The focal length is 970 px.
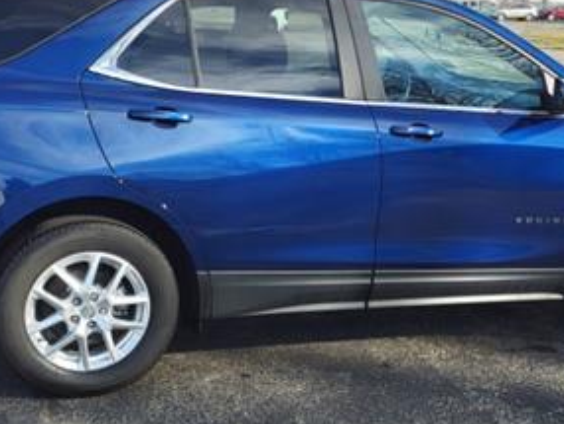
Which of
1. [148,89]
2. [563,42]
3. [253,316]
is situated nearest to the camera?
[148,89]

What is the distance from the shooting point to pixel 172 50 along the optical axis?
413 cm

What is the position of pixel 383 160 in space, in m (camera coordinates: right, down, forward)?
(0.45, -0.23, 4.27)

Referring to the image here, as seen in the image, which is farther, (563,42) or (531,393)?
(563,42)

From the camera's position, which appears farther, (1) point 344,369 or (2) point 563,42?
(2) point 563,42

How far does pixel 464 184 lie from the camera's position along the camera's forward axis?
441 centimetres

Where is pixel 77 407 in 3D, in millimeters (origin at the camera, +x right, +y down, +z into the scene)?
(-867, 829, 4093)

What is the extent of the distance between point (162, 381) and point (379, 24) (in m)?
1.90

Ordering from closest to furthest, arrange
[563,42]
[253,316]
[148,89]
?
[148,89] → [253,316] → [563,42]

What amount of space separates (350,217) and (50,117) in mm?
1353

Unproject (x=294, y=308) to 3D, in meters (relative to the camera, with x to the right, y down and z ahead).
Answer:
(0.06, 0.44, 4.35)

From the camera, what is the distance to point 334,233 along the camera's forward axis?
428 centimetres

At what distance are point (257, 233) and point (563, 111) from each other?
1577 millimetres

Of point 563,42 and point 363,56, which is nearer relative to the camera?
point 363,56

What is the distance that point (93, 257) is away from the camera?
13.2 feet

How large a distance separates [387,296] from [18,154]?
1763mm

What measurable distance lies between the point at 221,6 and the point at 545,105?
62.2 inches

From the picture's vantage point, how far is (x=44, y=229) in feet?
13.0

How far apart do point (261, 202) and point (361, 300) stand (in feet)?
2.31

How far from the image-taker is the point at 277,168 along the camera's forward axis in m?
4.13

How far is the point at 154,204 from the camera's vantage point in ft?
13.2

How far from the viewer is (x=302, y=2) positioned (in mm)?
4363

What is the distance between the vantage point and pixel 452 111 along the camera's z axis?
14.5ft
